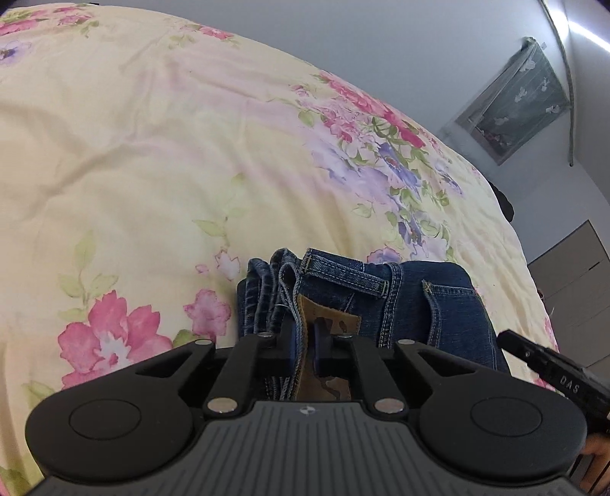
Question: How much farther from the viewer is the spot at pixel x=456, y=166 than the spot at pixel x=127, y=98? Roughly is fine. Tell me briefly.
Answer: The spot at pixel x=456, y=166 sits 448 millimetres further back.

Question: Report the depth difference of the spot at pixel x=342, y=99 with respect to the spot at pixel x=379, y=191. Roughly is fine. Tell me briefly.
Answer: It's 111 millimetres farther away.

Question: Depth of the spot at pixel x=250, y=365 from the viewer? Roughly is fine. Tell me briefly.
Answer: Looks like 79 millimetres.

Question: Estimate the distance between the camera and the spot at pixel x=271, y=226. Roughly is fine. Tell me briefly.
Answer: About 244 millimetres from the camera.

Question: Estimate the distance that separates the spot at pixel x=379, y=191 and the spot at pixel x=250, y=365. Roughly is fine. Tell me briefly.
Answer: That's roughly 329 millimetres.

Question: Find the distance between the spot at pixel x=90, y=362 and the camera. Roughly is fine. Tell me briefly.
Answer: 118 millimetres.

